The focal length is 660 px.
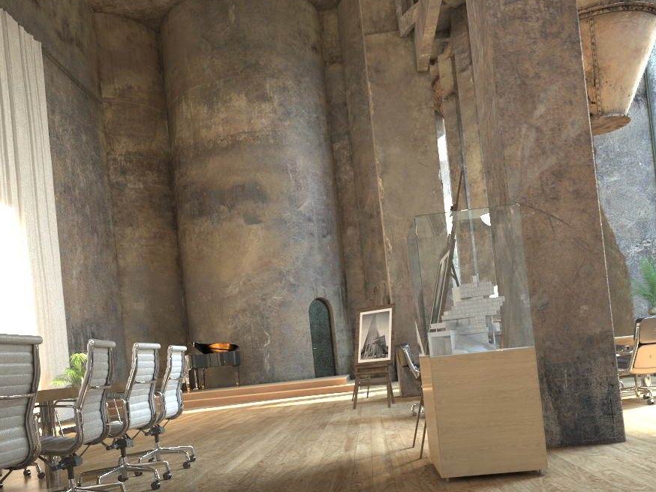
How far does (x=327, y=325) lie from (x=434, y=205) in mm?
8068

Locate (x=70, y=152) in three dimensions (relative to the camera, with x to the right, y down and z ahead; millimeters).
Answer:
(-6460, -2317, 16961)

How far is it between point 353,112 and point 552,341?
1668 centimetres

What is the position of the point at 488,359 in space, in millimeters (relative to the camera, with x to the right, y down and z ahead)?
(910, 643, 3713)

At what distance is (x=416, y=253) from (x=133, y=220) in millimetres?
10692

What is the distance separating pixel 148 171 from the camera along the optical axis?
20133 mm

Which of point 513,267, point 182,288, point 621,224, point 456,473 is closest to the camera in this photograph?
point 456,473

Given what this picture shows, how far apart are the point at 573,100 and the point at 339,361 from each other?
1478cm

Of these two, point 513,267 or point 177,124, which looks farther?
point 513,267

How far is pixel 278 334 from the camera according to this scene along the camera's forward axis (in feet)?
59.6

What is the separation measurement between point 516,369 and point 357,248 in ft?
54.8

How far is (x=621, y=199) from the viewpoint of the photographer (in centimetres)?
1120

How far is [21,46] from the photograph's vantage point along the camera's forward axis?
14.9 m

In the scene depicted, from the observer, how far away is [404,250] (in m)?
11.8

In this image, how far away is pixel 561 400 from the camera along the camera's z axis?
4529 mm

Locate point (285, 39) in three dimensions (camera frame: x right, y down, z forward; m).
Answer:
(-1.23, -5.85, 20.03)

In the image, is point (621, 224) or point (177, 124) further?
point (177, 124)

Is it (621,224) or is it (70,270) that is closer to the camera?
(621,224)

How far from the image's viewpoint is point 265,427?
8.24m

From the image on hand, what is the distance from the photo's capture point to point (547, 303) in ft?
15.3

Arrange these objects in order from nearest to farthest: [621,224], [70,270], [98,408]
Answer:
[98,408] → [621,224] → [70,270]

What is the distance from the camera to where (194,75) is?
19.8m

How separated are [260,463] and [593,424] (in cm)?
250
